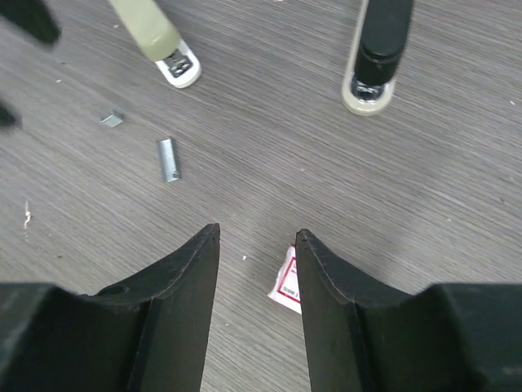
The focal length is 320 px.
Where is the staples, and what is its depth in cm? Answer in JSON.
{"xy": [168, 158], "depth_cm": 25.8}
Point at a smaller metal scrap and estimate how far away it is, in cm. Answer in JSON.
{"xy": [112, 119], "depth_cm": 26.6}
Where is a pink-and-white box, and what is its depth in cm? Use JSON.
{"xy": [285, 283], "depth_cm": 21.7}
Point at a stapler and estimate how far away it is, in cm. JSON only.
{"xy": [146, 24], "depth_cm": 21.9}
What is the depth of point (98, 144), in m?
0.274
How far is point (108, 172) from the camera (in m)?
0.268
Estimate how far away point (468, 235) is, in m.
0.212
